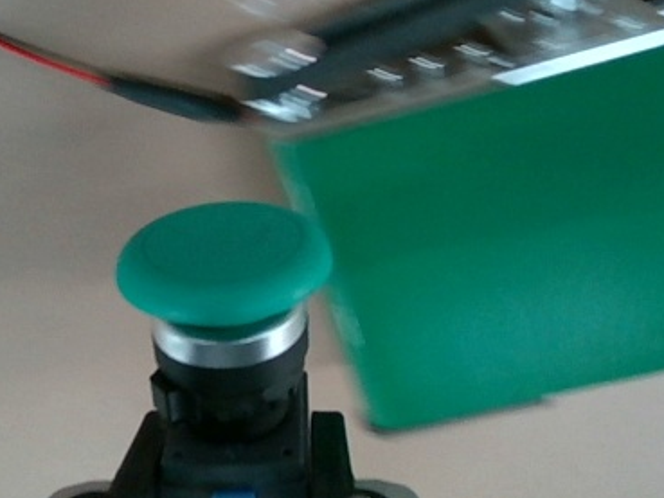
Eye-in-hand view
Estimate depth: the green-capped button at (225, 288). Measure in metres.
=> 0.123
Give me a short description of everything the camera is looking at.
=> At the lower left is a round, mushroom-shaped push button held above black parts at the bottom edge. To its right is a blurry flat panel with metal parts along its upper edge, and a thin wire comes in from the upper left. The background is a plain, pale beige surface.
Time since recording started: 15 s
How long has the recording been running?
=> It has been running for 15 seconds.
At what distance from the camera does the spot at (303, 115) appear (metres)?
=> 0.227
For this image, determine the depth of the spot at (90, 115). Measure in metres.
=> 0.288
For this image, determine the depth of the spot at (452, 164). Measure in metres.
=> 0.238
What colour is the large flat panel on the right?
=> The large flat panel is green.
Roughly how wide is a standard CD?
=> About 12 centimetres
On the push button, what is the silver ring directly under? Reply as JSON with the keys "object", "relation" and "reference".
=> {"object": "silver ring", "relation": "under", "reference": "button cap"}
